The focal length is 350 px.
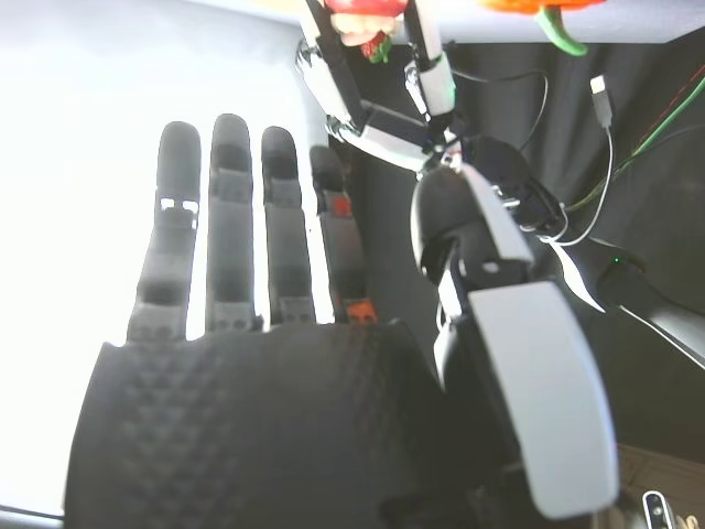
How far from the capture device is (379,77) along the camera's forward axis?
959 mm

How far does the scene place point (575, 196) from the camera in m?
0.838

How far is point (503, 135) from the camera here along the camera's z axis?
0.877m

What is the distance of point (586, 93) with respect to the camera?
0.762m
